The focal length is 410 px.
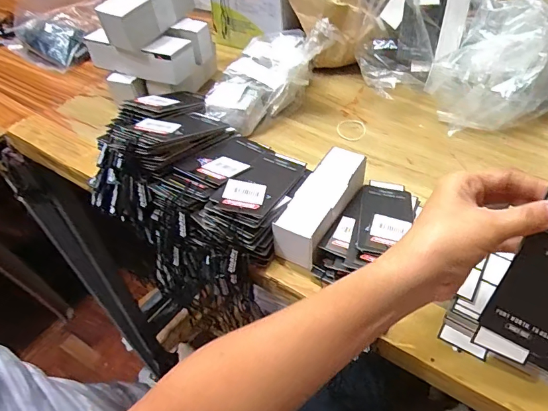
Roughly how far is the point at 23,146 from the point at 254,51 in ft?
1.026

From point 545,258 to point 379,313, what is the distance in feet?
0.370

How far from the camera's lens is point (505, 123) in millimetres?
486

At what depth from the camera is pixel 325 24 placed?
0.468 m

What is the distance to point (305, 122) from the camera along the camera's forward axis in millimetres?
526

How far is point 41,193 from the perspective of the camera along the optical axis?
625mm

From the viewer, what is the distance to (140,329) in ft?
3.065

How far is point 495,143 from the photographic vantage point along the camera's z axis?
47.6 cm

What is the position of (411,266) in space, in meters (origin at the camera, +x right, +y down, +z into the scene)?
(0.082, 0.036, 0.237)

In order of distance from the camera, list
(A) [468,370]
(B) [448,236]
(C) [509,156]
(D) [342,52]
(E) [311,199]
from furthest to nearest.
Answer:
(D) [342,52] > (C) [509,156] > (E) [311,199] > (A) [468,370] > (B) [448,236]

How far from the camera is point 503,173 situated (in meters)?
0.250

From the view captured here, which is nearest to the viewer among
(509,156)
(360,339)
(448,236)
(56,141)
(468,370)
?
(448,236)

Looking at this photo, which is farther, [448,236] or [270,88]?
[270,88]

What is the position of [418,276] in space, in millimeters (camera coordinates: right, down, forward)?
(87, 42, 236)

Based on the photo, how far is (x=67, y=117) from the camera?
1.863 ft

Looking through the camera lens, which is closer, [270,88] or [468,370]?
[468,370]

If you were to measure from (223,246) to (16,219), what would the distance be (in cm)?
114.2

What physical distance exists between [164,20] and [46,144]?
205 mm

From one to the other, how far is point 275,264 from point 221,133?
0.177 m

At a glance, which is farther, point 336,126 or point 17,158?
point 17,158

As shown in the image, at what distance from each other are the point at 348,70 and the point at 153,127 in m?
0.331

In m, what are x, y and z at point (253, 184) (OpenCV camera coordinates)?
(-0.017, -0.019, 0.381)
